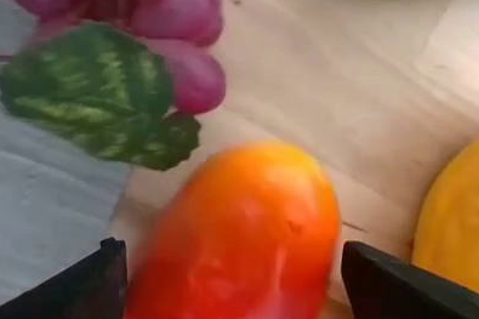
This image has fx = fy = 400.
Query: what correction lines the end effector up with the green leaf? horizontal and vertical
In centimetres, please.
Result: 4 left, 4 up
Query: What depth would a depth sensor at the camera report for the green leaf, in centimetres?
Result: 10
